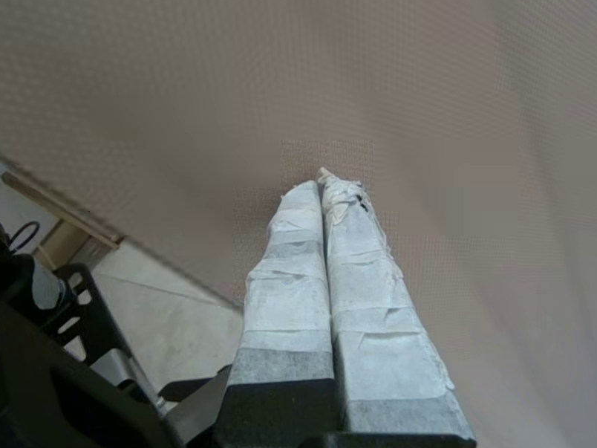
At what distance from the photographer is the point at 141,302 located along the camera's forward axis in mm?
1295

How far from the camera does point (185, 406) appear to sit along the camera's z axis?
0.721m

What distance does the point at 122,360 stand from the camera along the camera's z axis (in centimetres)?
52.7

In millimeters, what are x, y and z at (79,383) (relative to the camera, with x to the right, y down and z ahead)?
(-164, 119, 349)

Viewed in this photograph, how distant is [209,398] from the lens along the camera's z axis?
708 millimetres

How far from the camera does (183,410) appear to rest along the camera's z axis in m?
0.712

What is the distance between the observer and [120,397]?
1.384 ft

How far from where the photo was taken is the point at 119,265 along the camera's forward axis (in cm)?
144.0

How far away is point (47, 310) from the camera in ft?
1.899

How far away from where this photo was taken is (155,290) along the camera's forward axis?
1.297m
